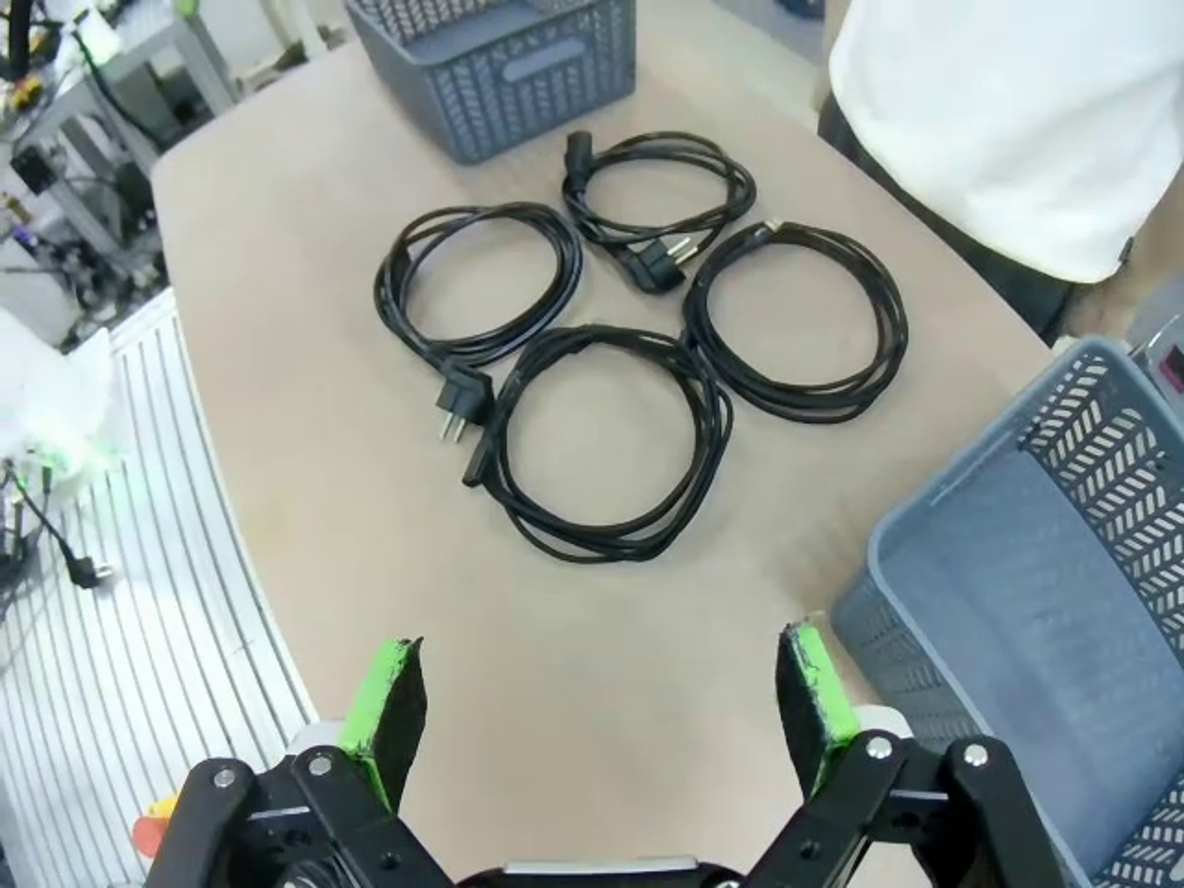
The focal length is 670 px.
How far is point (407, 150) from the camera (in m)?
0.603
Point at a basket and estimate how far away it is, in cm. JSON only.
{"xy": [1012, 611], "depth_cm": 36.8}
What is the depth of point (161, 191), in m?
0.650
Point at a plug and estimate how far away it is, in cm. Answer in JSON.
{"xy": [467, 398], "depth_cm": 43.7}
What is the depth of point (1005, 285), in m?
0.511
